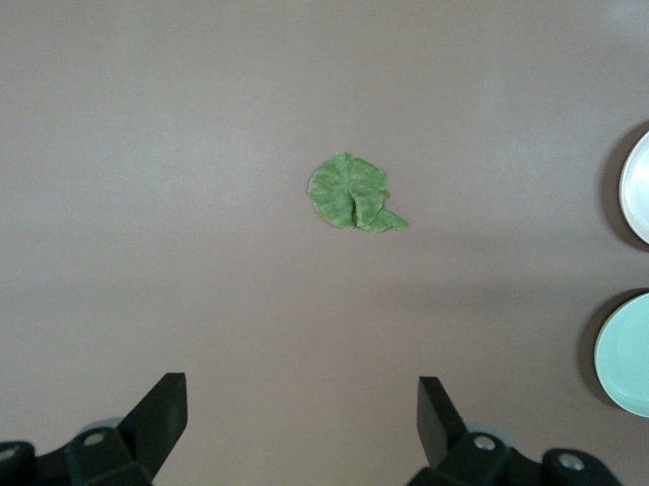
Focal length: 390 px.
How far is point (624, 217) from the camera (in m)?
0.571
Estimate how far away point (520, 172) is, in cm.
56.6
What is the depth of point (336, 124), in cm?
56.4
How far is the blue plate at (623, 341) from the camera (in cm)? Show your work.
True size ≈ 15.5 cm
Opposite edges: (621, 306), (621, 406)
Size in the image = 406 - 306 = 100 px
Distance = focal length * true size / size in the image = 390 * 15.5 / 100 = 60.5 cm
